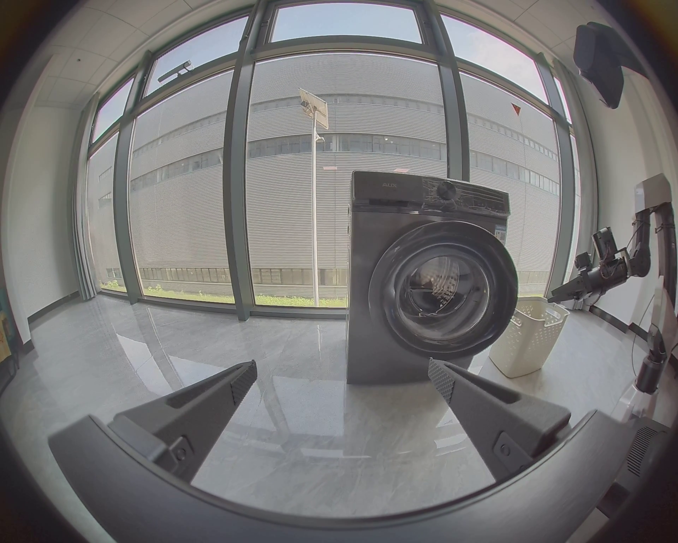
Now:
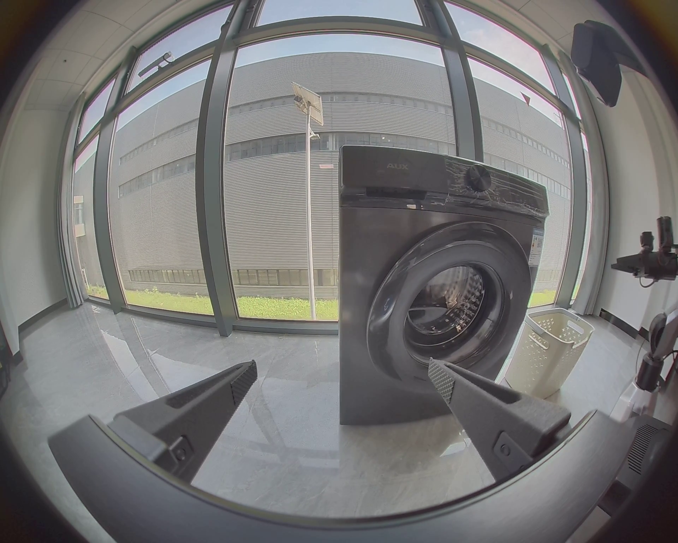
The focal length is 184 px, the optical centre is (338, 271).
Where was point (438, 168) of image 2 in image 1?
[417, 185]
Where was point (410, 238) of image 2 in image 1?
[398, 232]
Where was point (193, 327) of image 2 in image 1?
[212, 314]
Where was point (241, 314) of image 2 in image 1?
[257, 301]
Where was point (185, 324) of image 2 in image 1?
[203, 311]
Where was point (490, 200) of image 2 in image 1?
[456, 206]
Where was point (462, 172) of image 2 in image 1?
[434, 187]
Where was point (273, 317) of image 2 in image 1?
[286, 304]
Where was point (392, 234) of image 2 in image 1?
[385, 229]
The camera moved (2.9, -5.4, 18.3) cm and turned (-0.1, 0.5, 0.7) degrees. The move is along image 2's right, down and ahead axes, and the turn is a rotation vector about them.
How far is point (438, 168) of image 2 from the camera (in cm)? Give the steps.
In image 1: (417, 185)
Lens distortion: too large to triangulate
Depth ≈ 30.5 cm
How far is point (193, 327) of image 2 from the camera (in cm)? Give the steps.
In image 1: (212, 314)
Lens distortion: too large to triangulate
Depth ≈ 107.8 cm
